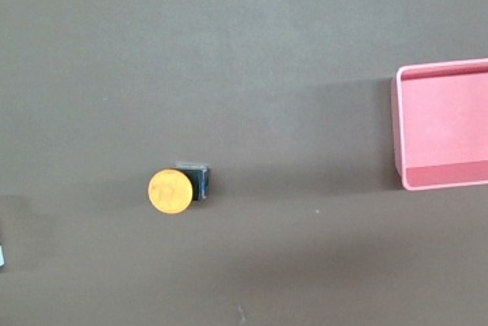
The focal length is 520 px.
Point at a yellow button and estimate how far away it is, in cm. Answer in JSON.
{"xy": [168, 189], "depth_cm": 44.9}
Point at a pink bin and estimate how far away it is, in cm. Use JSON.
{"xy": [473, 121], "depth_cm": 52.6}
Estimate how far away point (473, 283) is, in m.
0.564
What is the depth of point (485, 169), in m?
0.512
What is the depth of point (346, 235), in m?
0.547
